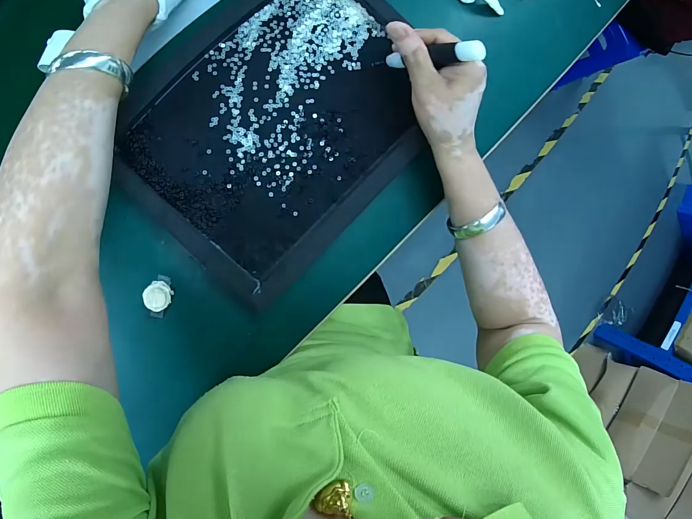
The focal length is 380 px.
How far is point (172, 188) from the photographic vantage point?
0.955 ft

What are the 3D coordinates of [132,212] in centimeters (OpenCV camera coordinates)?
(-18.1, -4.7, 28.8)

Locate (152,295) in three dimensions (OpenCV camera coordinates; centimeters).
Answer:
(-16.8, 2.8, 29.9)

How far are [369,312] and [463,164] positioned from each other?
242mm

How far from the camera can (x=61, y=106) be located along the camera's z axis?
0.514 feet

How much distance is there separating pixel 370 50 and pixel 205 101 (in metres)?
0.16

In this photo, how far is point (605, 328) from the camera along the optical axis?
160.0cm

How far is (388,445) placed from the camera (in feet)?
0.68

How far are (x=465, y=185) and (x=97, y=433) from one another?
0.32m

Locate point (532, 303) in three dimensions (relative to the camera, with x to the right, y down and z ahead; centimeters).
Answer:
(18.2, 3.6, 33.4)

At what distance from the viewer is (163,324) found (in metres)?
0.32

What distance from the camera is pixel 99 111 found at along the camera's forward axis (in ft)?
0.58

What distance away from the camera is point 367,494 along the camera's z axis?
0.611 ft

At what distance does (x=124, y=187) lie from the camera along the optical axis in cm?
27.9

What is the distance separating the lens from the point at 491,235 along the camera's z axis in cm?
33.1
